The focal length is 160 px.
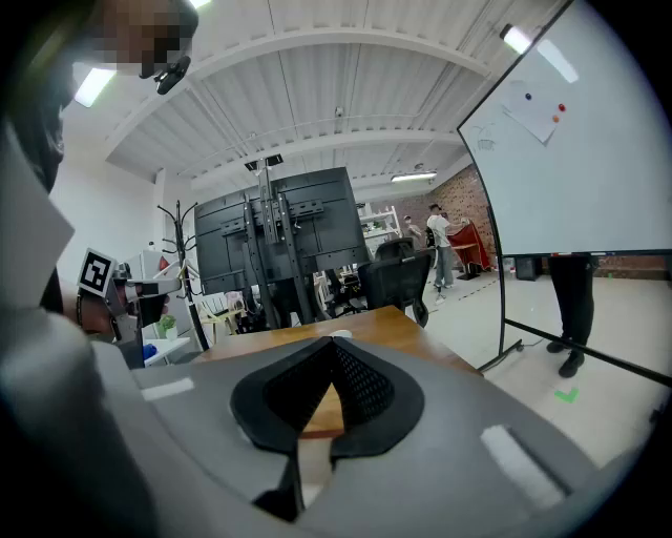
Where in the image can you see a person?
(572,314)

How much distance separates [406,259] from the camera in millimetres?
914

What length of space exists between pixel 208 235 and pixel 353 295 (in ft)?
6.957

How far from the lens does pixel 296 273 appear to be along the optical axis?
822 mm

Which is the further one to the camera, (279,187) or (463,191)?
(463,191)

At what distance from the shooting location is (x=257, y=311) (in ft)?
7.480

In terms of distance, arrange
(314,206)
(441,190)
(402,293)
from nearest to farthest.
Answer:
(314,206)
(402,293)
(441,190)

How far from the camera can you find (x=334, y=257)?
0.941 metres

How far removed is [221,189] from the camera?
8.387 ft

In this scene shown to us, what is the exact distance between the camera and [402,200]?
11.720 feet

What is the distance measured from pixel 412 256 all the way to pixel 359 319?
518 millimetres

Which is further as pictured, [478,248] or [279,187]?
[478,248]

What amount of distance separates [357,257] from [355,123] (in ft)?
7.485

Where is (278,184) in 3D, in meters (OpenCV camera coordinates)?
(-0.383, -0.529, 0.968)

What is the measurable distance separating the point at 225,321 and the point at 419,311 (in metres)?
2.240

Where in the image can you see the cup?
(339, 333)

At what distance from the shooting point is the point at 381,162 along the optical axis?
9.820ft

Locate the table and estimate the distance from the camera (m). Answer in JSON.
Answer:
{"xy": [368, 322], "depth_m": 0.660}

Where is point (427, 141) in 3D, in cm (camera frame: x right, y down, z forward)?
(168.1, -221.7, 221.1)

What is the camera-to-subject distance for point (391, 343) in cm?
45.3
